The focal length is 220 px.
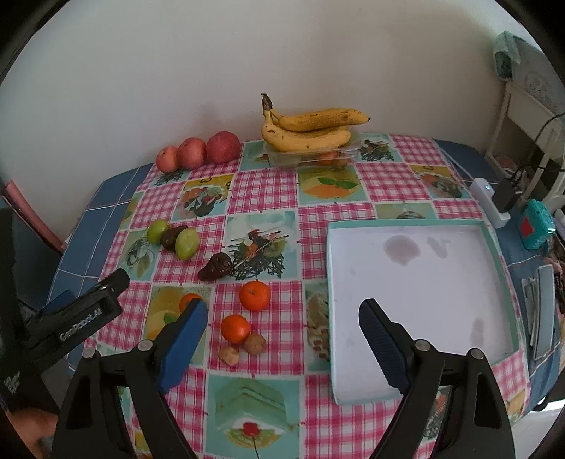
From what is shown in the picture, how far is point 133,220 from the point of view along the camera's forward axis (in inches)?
16.09

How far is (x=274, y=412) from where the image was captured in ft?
0.638

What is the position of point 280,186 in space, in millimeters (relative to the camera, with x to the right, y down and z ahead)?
(-1, -102, 386)

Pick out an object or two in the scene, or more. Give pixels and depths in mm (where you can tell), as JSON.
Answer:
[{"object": "clear plastic container", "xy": [317, 157]}, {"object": "shallow white tray", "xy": [491, 247]}, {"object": "dark brown fruit", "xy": [172, 236], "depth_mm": 329}, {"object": "desk", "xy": [395, 166], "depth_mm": 393}]

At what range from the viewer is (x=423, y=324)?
0.221 m

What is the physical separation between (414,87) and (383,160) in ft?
0.753

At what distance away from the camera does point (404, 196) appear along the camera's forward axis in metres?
0.333

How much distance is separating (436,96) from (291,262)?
1.820ft

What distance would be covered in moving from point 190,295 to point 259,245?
0.418 feet

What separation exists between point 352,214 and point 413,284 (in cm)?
14.3

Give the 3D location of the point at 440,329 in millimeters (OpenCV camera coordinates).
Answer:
(209, 114, 212)

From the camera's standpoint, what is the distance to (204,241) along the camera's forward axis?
0.348m

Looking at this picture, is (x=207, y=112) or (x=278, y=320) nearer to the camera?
(x=278, y=320)

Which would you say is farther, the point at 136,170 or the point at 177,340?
the point at 136,170

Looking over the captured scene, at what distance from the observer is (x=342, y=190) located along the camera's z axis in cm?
36.0

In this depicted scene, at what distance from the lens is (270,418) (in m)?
0.190

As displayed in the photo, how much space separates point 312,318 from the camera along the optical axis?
0.258m

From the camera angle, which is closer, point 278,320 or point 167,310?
point 278,320
